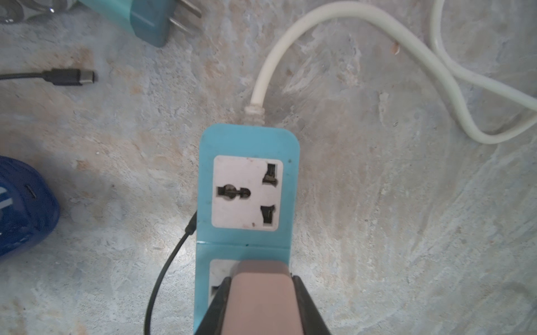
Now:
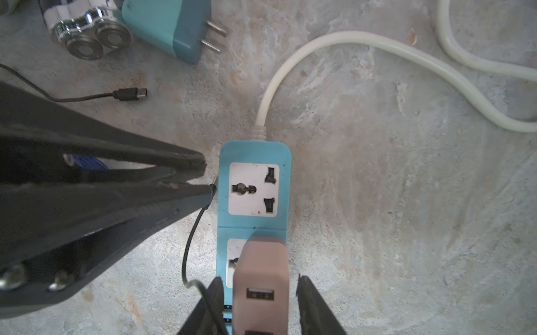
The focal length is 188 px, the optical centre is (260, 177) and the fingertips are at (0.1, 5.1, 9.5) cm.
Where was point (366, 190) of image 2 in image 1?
[346, 198]
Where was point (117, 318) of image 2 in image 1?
out of view
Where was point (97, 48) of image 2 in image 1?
[14, 9]
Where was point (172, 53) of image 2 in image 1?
[129, 29]
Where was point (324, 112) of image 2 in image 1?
[308, 117]
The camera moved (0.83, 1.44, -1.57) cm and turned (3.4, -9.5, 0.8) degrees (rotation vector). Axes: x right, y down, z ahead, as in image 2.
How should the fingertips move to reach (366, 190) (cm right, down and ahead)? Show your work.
Match in image 1: (346, 198)
Lens distortion: small
Without the rotation = (346, 198) rotated by (-3.4, 9.5, -0.8) degrees = (389, 210)
Parallax in x = 389 - 366 = 23 px
Pixels from centre = 389 - 260 = 129 px
Depth = (focal length * move right - pixels from centre * move ahead) / parallax = (188 * 0.83 - 129 * (-1.57)) / 23 = (156.04 - (-202.53)) / 23 = 358.57 / 23 = 15.6 cm
Right of the camera = (x - centre x) * depth / focal length = (366 - 260) * 15.6 / 188 = 8.8 cm
Down from the camera = (y - centre y) * depth / focal length = (190 - 177) * 15.6 / 188 = 1.1 cm
From the fingertips = (right, down, depth) - fingertips = (8.8, 1.1, 15.6) - (0.1, 5.1, 9.5) = (8.7, -4.0, 6.1) cm
Between the fingers? no
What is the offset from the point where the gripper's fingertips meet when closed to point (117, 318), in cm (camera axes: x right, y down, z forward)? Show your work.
Match in image 1: out of view, so can't triangulate
Depth ~ 17.1 cm
Right of the camera ~ -13.0 cm
Down from the camera ~ 12.0 cm
From the fingertips = (right, down, depth) - fingertips = (-13.0, 12.0, 17.1) - (0.1, 5.1, 9.5) = (-13.1, 6.9, 7.6) cm
Between the fingers? no
